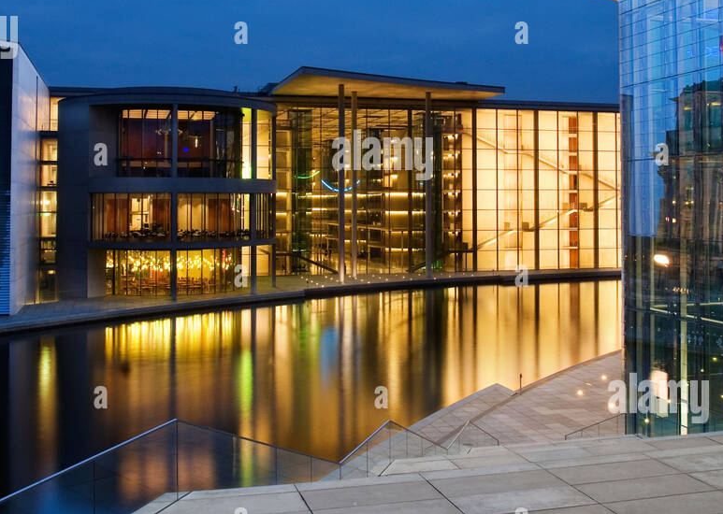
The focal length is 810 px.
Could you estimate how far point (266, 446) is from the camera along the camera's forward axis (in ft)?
36.5

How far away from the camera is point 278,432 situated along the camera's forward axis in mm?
18153

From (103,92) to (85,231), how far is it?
6.96 m

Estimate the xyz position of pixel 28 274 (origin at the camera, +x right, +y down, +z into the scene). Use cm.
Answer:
(-1524, 76, 3771)

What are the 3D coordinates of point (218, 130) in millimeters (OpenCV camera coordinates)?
(-7248, -6430, 40942)

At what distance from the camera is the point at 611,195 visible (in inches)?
2211

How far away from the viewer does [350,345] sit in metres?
28.7

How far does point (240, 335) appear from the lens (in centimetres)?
3055

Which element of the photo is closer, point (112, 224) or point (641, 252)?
point (641, 252)

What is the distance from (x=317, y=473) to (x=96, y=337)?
20.5 metres

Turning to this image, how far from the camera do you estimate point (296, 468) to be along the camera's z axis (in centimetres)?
1123

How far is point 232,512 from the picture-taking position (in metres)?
8.03

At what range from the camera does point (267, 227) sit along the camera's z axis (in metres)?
46.2

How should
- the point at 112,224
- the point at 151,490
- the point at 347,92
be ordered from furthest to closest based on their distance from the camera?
the point at 347,92 → the point at 112,224 → the point at 151,490

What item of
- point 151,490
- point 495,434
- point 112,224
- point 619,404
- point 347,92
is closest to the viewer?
point 151,490

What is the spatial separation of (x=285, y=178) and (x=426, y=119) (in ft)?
32.1

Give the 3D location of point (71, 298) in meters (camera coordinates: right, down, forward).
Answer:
(-13.87, 1.96, 39.46)

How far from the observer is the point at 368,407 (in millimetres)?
20301

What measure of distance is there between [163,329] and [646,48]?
20.5 m

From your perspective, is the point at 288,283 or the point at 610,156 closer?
the point at 288,283

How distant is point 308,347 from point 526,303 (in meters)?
16.0

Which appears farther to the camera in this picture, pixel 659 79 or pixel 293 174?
pixel 293 174

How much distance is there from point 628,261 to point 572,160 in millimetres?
34110
